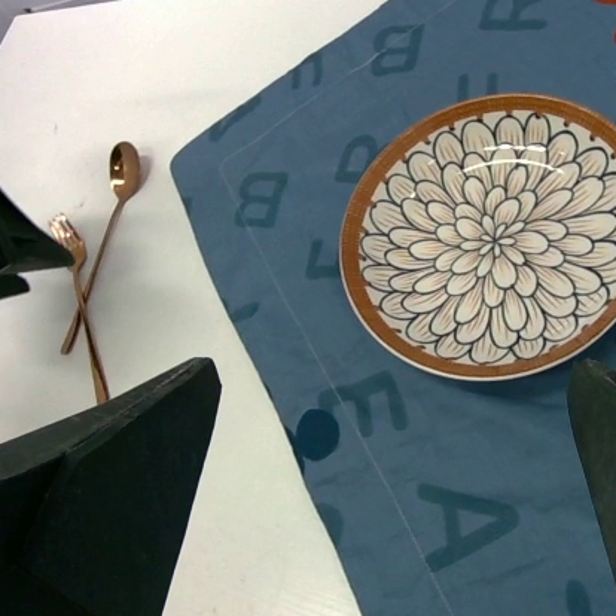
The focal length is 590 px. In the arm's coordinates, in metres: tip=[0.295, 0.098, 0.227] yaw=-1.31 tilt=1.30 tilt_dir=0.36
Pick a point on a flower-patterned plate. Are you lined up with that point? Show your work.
Flower-patterned plate: pixel (502, 231)
Where the gripper would land if lowered vertically: (524, 475)
Offset right in the picture: about 0.000 m
Offset up in the picture: about 0.159 m
Picture right, in the arm's axes = (cos(yaw), sin(yaw)) = (cos(-1.31), sin(-1.31)) = (0.258, -0.966)
Picture up, in the arm's axes = (-sin(yaw), cos(yaw)) = (0.966, 0.258)
Move = offset right * picture right + offset up * picture up = 0.000 * (0.258, -0.966) + 0.159 * (0.966, 0.258) = (0.154, 0.041) m
Target = tip + move = (0.295, 0.098) + (0.154, 0.041) = (0.449, 0.139) m
Length of the move = sqrt(0.154^2 + 0.041^2) = 0.159 m
Lined up (within 0.02 m)? 0.159 >= 0.02, so no
